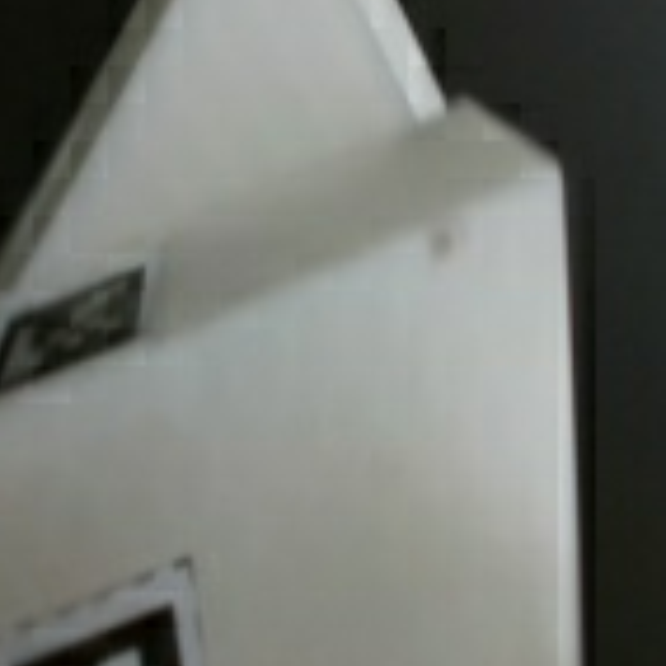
Checking: how far is point (461, 260) from point (555, 335), in inches?
0.5 in
Going by depth from the camera, is point (461, 260) the nearer one relative to point (58, 227)?
yes
Point (654, 11): more than 5.7 in from the lens or not?
yes
how far apart point (654, 11) and point (555, 213)
Report lengths in inches.
7.9 in
I'd like the distance from the camera to point (555, 213). Report lengths in inches.
3.5 in
If I'm looking through this camera, how far away is point (269, 405), in inches?
3.4 in
Could you work out the distance between point (269, 405) and point (222, 574), in inches?
0.5 in
